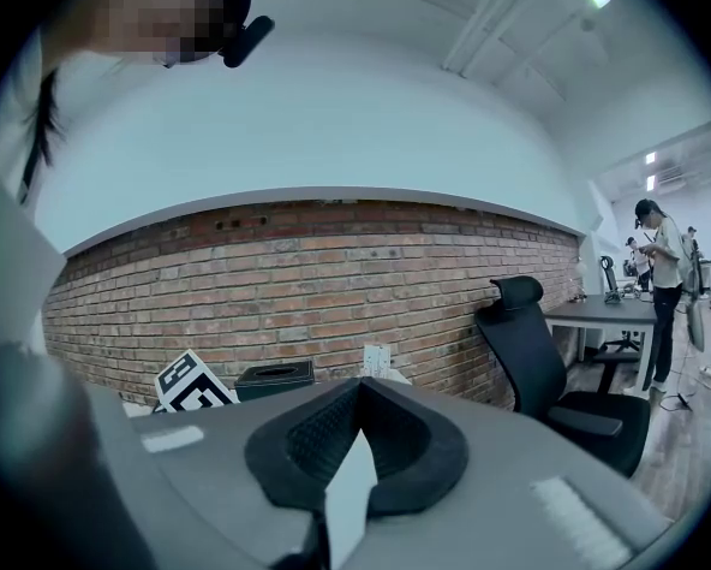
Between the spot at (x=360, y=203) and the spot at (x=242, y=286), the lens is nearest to the spot at (x=242, y=286).
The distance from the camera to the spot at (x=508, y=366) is 583 millimetres.
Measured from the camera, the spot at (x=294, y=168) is 591 millimetres away.
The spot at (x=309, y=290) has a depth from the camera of 704 millimetres.
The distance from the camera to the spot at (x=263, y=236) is 684 millimetres.
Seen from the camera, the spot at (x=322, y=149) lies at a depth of 617 millimetres.
